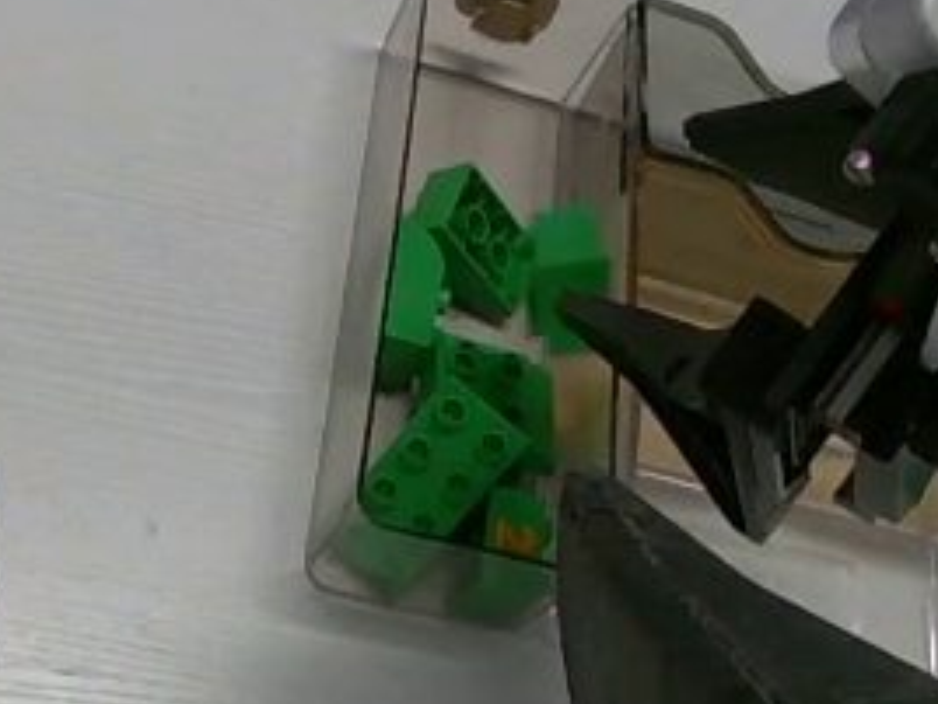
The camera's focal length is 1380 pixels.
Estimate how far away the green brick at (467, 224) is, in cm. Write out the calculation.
Real span ≈ 5.7 cm
Edges: (441, 168), (509, 310)
Apparent span = sqrt((509 - 441)^2 + (310 - 168)^2) = 157 px
Depth = focal length * real span / apparent span = 1380 * 5.7 / 157 = 50.1 cm
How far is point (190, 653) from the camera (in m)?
0.410
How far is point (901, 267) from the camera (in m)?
0.245
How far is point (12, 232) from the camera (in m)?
0.461
